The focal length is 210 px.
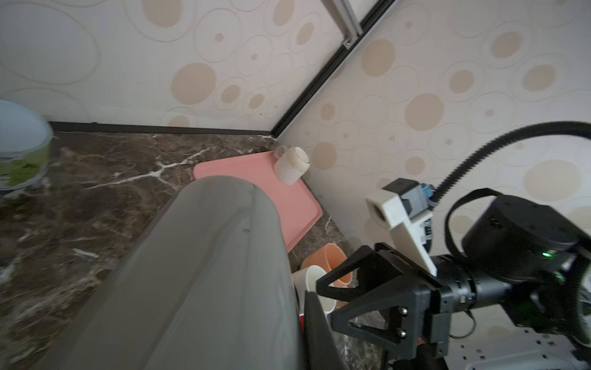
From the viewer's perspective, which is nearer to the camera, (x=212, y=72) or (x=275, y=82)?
(x=212, y=72)

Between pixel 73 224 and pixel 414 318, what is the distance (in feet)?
1.331

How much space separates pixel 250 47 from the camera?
485mm

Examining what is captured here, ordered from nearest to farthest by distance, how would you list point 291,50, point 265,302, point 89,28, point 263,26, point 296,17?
point 265,302, point 89,28, point 263,26, point 296,17, point 291,50

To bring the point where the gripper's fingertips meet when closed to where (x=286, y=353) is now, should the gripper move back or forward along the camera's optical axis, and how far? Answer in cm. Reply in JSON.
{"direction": "back", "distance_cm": 3.5}

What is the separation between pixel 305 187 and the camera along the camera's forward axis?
2.424 ft

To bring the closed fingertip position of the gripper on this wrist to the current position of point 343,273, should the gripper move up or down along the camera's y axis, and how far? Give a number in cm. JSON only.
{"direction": "down", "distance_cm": 4.6}

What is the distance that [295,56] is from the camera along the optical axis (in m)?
0.603

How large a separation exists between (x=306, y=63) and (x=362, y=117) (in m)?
0.257

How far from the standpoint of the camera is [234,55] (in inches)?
18.74

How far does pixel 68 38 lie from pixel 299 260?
0.542 metres

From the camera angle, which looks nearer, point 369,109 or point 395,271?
point 395,271

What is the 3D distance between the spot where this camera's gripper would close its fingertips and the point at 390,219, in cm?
14.1

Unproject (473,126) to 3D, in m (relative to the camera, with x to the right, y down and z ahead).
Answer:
(0.520, -0.157, 0.597)

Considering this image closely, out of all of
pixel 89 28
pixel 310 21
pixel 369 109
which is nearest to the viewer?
pixel 89 28

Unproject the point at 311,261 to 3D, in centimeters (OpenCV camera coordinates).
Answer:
(4.1, 16.3, 47.3)

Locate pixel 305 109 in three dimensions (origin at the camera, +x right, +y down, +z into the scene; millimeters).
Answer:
(47, -281, 828)

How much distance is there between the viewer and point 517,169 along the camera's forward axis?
0.568 m

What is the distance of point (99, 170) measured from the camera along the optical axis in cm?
32.4

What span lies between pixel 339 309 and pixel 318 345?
0.148m

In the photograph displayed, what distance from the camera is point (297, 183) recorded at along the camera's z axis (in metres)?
0.730

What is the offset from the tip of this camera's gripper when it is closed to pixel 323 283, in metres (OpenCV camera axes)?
(0.035, 0.054, 0.143)

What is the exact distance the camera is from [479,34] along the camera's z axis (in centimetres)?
55.7

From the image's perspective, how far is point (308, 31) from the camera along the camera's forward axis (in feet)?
1.826

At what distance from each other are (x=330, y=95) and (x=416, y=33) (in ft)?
0.981

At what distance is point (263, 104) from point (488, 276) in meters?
0.666

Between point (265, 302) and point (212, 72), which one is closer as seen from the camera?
point (265, 302)
